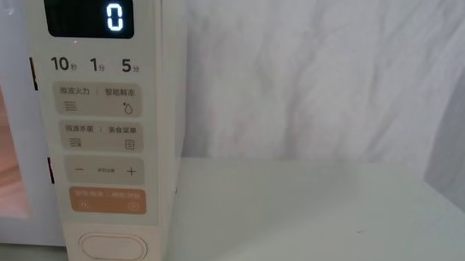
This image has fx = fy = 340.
How long does the button at (113, 248) measure from end to end?
Answer:
Somewhere around 0.057 m.
Quick check: how far is the display at (113, 17) from the button at (113, 248)?
Answer:
Around 0.178 m.
Identify the one closer to the camera: the button at (113, 248) or the display at (113, 17).
Answer:
Closer: the display
